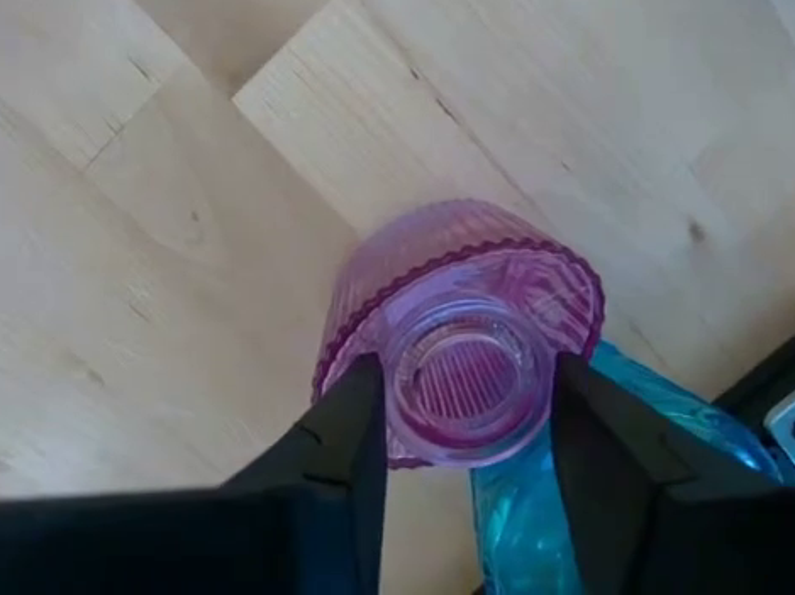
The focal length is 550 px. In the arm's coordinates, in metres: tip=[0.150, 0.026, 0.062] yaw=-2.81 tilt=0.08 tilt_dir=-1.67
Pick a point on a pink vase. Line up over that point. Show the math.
Pink vase: at (460, 344)
Where the gripper would land: (477, 378)
Error right in the image ≈ -0.003 m
Error up in the image ≈ 0.006 m
Image right, in the arm's axes = (cos(yaw), sin(yaw)) = (cos(-2.81), sin(-2.81)) = (-0.946, -0.326)
Image up, in the arm's axes = (-sin(yaw), cos(yaw)) = (0.326, -0.946)
Move = error right * image right + error up * image up = -0.003 * (-0.946, -0.326) + 0.006 * (0.326, -0.946) = (0.005, -0.005) m
Target = tip + move = (0.150, 0.026) + (0.005, -0.005) = (0.155, 0.021) m
Length of the move = sqrt(0.005^2 + (-0.005)^2) = 0.007 m
Lined up before the move (within 0.02 m)? 0.007 < 0.02, so yes
